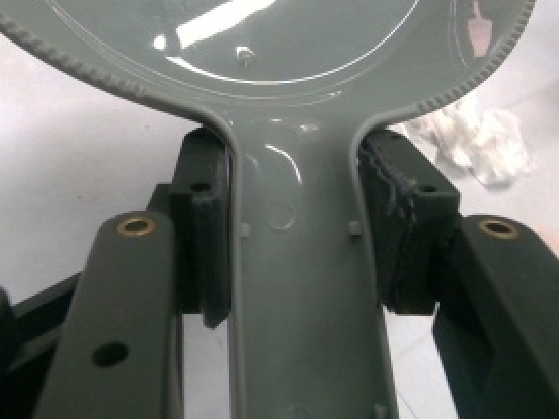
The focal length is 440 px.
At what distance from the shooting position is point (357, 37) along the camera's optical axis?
111mm

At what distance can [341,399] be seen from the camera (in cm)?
7.5

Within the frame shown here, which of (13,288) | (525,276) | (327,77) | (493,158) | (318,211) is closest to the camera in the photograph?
(525,276)

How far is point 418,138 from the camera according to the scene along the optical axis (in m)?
0.291

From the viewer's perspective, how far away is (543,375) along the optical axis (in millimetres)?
50

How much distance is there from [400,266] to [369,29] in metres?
0.066

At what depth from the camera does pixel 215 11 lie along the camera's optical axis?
0.351ft

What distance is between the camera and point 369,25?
4.42 inches

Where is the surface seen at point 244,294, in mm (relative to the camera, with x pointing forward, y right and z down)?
(80, -7, 15)

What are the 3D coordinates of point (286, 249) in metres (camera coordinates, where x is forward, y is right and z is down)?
(0.083, 0.001, 0.008)

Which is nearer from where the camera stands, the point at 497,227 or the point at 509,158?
the point at 497,227

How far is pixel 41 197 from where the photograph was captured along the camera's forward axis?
203 millimetres

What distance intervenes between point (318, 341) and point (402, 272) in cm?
1.9

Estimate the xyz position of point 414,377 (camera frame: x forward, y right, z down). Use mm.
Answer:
(209, 63, 79)

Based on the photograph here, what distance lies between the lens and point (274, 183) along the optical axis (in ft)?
0.290

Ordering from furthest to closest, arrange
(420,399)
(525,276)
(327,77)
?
(420,399), (327,77), (525,276)

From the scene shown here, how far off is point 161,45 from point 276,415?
0.272 feet

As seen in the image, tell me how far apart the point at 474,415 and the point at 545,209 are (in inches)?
10.59

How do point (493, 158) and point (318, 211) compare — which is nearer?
point (318, 211)

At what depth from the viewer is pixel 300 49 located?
0.108 meters

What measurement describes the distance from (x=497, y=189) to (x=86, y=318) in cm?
28.9

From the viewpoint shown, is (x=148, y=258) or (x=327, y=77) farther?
(x=327, y=77)
